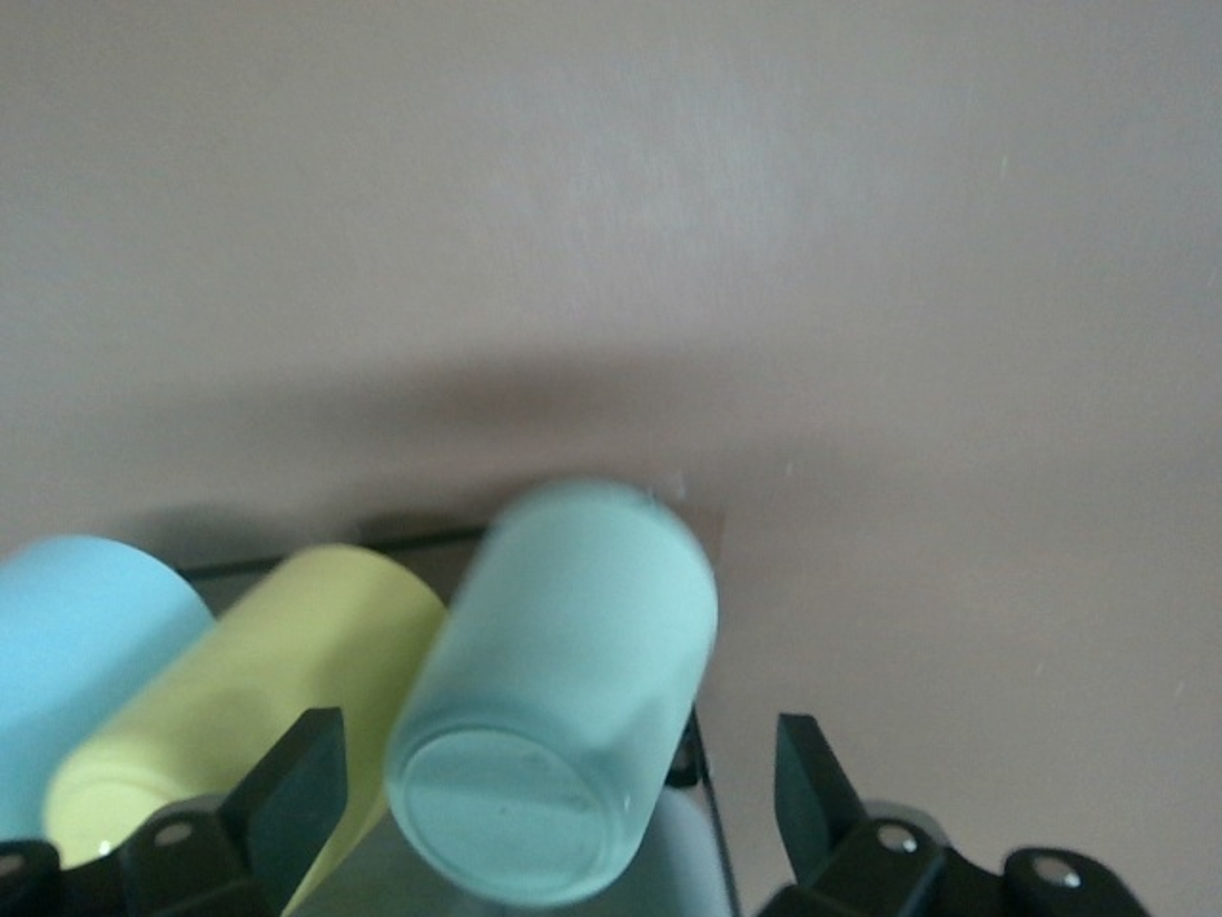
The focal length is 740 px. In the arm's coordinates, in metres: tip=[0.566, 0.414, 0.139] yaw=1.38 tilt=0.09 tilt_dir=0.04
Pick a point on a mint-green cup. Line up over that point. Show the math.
Mint-green cup: pixel (556, 686)
Going straight down, the gripper lands at: (567, 730)
Offset right in the image ≈ -0.002 m
Offset up in the image ≈ 0.012 m
Image right, in the arm's axes = (cos(yaw), sin(yaw)) = (cos(1.38), sin(1.38)) = (0.190, 0.982)
Image up, in the arm's axes = (-sin(yaw), cos(yaw)) = (-0.982, 0.190)
Move = offset right * image right + offset up * image up = -0.002 * (0.190, 0.982) + 0.012 * (-0.982, 0.190) = (-0.012, 0.000) m
Goal = tip + move = (0.566, 0.414) + (-0.012, 0.000) = (0.554, 0.414) m
Distance to move = sqrt((-0.012)^2 + 0.000^2) = 0.012 m
Already lined up (within 0.02 m)? 0.012 < 0.02, so yes
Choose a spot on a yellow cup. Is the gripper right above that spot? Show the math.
Yellow cup: pixel (249, 671)
Going straight down, the gripper lands at: (567, 730)
Offset right in the image ≈ -0.075 m
Offset up in the image ≈ 0.009 m
Image right, in the arm's axes = (cos(yaw), sin(yaw)) = (cos(1.38), sin(1.38)) = (0.190, 0.982)
Image up, in the arm's axes = (-sin(yaw), cos(yaw)) = (-0.982, 0.190)
Move = offset right * image right + offset up * image up = -0.075 * (0.190, 0.982) + 0.009 * (-0.982, 0.190) = (-0.023, -0.072) m
Goal = tip + move = (0.566, 0.414) + (-0.023, -0.072) = (0.543, 0.342) m
Distance to move = sqrt((-0.023)^2 + (-0.072)^2) = 0.076 m
Lined up (within 0.02 m)? 0.076 >= 0.02, so no
